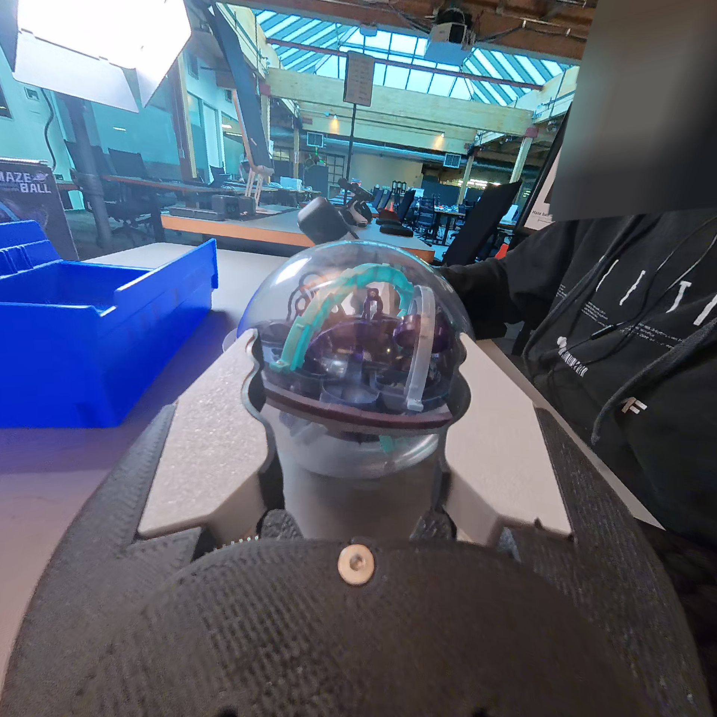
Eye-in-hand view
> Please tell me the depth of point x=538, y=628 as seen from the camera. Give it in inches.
Roughly 1.7 inches from the viewpoint.
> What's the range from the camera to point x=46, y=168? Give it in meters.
Roughly 0.381 meters.
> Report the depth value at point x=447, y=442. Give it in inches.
Roughly 3.0 inches.
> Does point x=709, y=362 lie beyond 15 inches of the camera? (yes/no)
no
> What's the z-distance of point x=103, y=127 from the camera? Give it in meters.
4.679 meters from the camera.
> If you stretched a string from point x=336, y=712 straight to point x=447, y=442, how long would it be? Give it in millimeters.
Roughly 52 millimeters.
